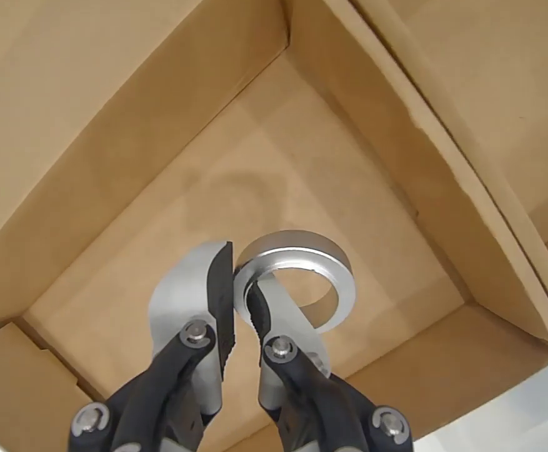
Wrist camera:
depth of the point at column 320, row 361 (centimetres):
9
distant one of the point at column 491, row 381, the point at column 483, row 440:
point at column 483, row 440
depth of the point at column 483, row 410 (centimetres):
22
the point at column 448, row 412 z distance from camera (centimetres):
16
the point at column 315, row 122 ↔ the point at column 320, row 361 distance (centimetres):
15
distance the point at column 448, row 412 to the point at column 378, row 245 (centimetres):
10
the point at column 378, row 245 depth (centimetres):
21
